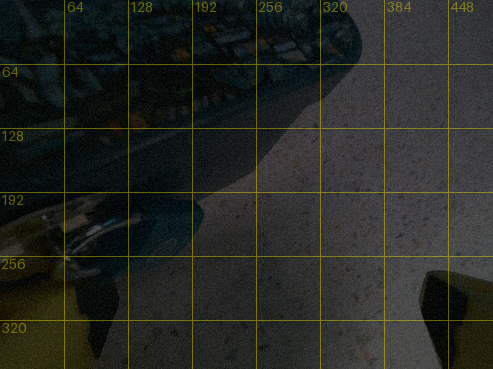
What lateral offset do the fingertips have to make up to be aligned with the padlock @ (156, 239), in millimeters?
The lateral move that lines the hand up with the padlock @ (156, 239) is 28 mm left.
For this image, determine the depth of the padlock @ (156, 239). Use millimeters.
The camera is separated from the padlock @ (156, 239) by 82 mm.
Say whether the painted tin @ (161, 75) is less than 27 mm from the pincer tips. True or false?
False.
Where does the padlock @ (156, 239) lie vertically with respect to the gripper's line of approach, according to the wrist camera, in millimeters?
In the tool frame, the padlock @ (156, 239)'s up/down displacement from the approach line is 19 mm up.
